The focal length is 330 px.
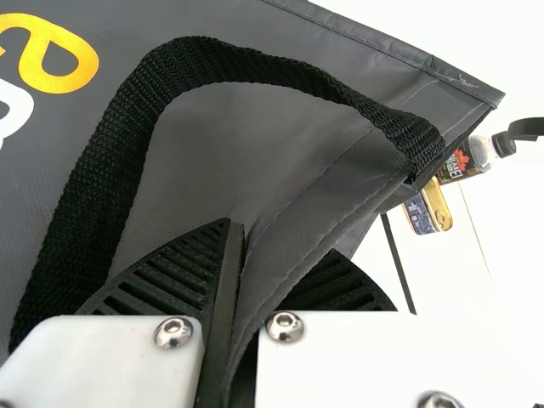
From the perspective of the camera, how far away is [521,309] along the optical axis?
2.142 feet

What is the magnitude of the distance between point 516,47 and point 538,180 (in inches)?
10.04

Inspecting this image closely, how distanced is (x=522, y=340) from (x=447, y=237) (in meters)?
0.267

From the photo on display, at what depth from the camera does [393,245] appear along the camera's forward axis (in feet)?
1.735

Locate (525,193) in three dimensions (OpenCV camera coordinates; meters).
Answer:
(0.481, -0.010, 0.623)

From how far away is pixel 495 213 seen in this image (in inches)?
26.32

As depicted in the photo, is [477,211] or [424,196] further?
[477,211]

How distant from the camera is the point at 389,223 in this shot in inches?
21.15

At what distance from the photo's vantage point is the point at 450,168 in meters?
0.546

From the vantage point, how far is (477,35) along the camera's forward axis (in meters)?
0.581

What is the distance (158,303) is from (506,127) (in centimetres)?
75.2

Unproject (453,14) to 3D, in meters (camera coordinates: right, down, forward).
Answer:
(0.279, -0.284, 0.504)

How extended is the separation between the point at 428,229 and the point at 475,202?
0.229 metres

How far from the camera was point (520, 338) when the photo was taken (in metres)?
0.658

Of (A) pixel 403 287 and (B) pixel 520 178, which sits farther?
(B) pixel 520 178

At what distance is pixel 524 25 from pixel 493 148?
26.6 cm

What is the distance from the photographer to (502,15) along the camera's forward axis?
541 millimetres

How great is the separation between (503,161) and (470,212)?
0.122 metres

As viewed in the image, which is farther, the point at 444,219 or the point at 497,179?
the point at 497,179

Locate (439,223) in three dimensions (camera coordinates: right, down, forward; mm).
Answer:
(273, 41, 539)

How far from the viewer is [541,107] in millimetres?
592
